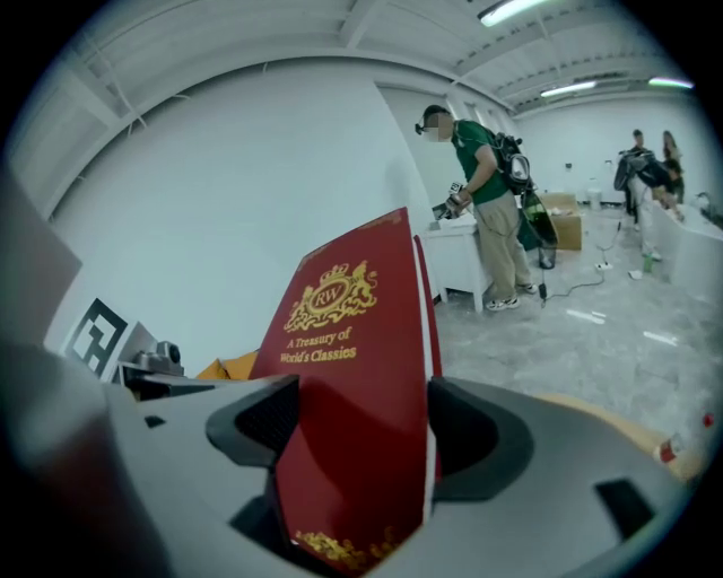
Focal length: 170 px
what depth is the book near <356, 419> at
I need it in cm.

6.7 cm

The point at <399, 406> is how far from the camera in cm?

6.2 cm

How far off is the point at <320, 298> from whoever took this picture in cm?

12.0 cm

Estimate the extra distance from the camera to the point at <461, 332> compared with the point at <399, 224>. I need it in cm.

121.5 cm

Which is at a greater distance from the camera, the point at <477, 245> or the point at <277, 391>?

the point at <477, 245>

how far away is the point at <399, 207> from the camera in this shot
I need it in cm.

139.8 cm

